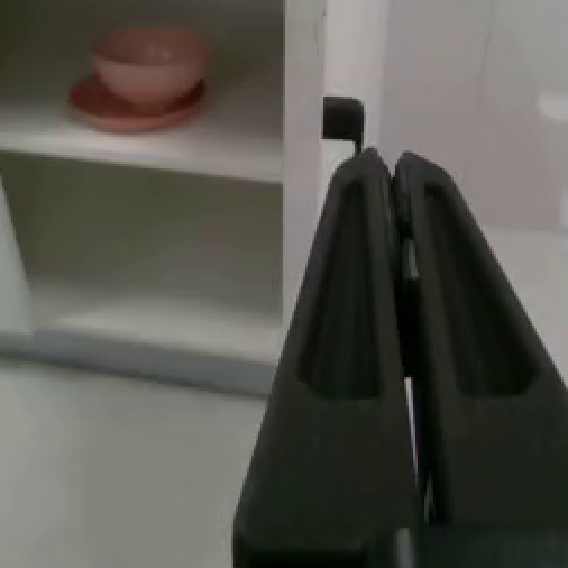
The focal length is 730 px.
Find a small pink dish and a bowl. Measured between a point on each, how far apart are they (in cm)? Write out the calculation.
Small pink dish: at (97, 106), depth ≈ 89.9 cm
Bowl: at (142, 70), depth ≈ 86.6 cm
Difference in the image plane ≈ 7.5 cm
Depth difference = 89.9 − 86.6 = 3.3 cm
Distance = √(difference in the image plane² + depth difference²) = √(7.5² + 3.3²) = 8.2 cm
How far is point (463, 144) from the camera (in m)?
1.445
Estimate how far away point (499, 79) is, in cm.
135.5
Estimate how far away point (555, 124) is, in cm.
139.1
